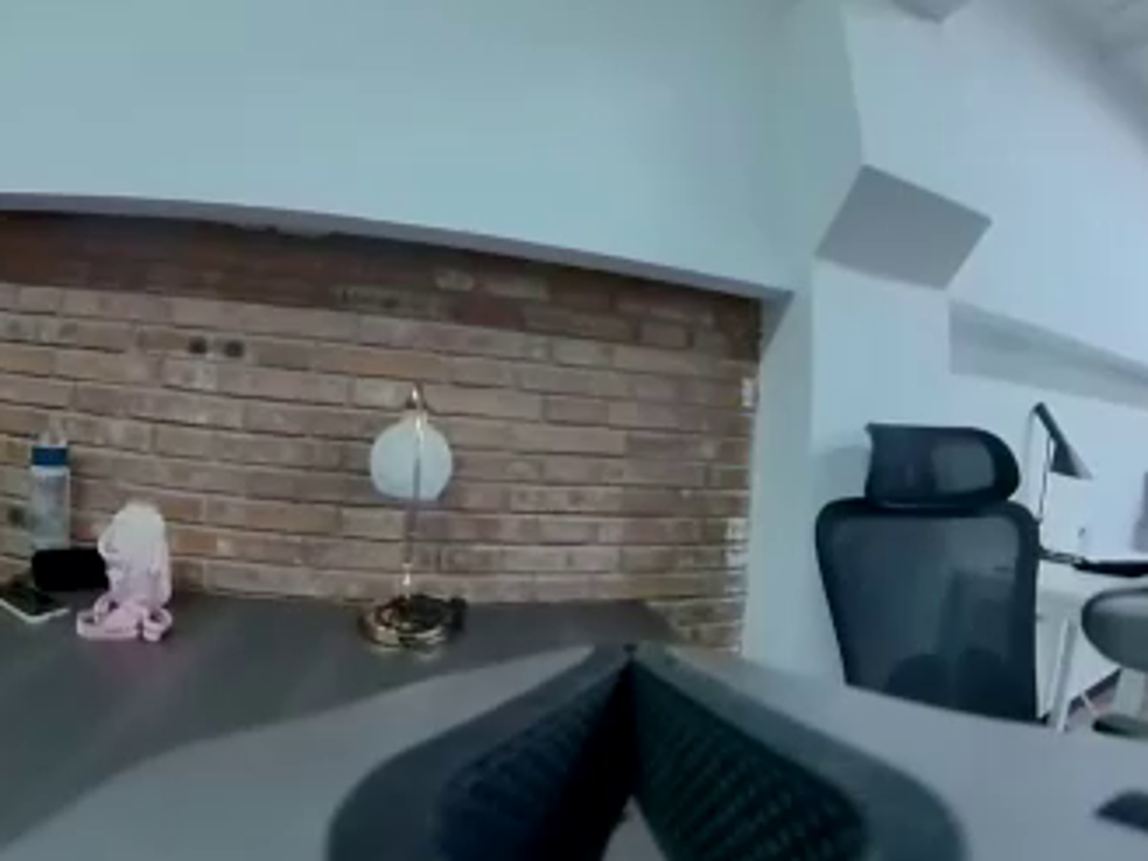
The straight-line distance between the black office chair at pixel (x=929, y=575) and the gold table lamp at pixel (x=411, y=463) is 91.3 cm.
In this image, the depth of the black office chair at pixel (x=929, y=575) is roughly 86.1 cm.
